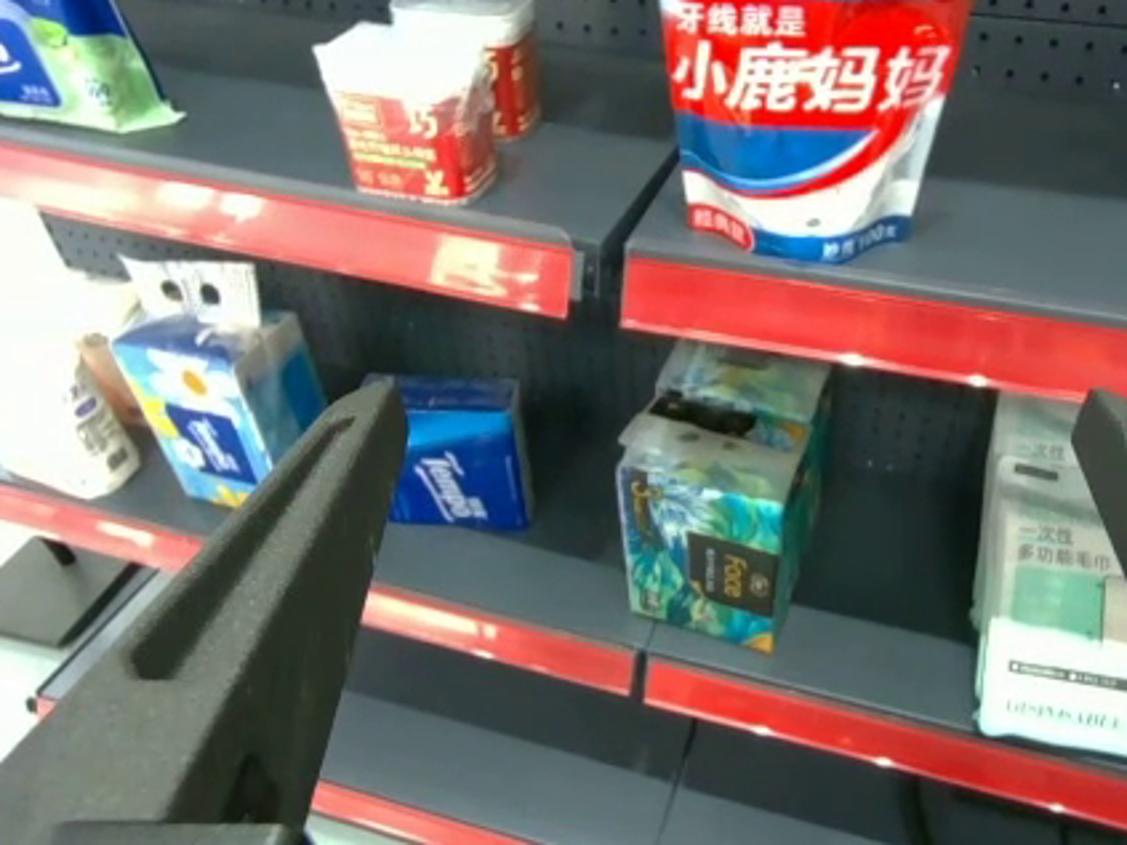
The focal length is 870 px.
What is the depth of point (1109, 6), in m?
0.580
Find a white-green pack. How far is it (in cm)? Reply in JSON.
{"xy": [1083, 601], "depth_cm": 68.3}
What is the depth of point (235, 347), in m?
0.705
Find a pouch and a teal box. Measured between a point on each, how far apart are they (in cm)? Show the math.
Pouch: pixel (803, 94), depth ~ 41.9 cm
Teal box: pixel (723, 494), depth ~ 62.0 cm
Gap in the image plane ~ 20.4 cm
Depth gap = 62.0 - 41.9 = 20.1 cm
Straight-line distance = sqrt(gap in the image plane**2 + depth gap**2) = sqrt(20.4**2 + 20.1**2) = 28.6 cm
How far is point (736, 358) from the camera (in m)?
0.722
